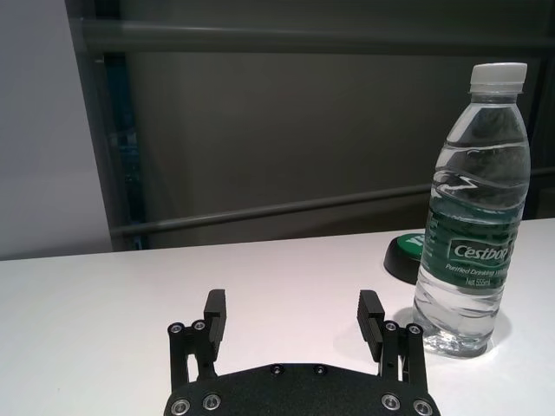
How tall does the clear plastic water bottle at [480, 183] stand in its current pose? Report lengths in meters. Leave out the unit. 0.222
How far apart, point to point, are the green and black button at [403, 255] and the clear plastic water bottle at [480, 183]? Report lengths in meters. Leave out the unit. 0.179
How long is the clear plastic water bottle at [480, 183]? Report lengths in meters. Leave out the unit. 0.224
